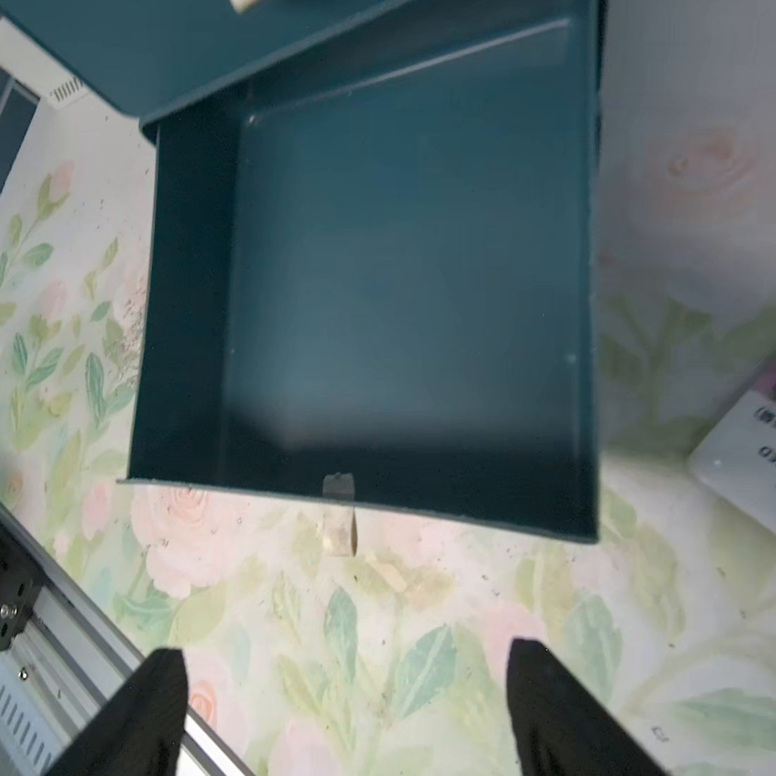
| the open drawer seen at (381, 282) relative offset (hand frame) | right: 2.1 centimeters, up: 3.1 centimeters and forward: 15.4 centimeters |
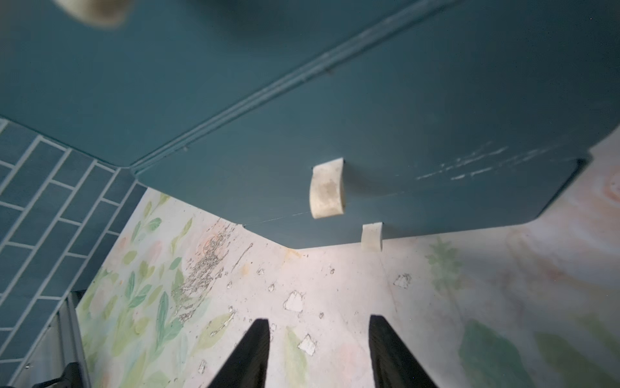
| the lowest handles relative offset (hand frame) | right: 3.8 centimeters, up: 0.4 centimeters and forward: 5.6 centimeters |
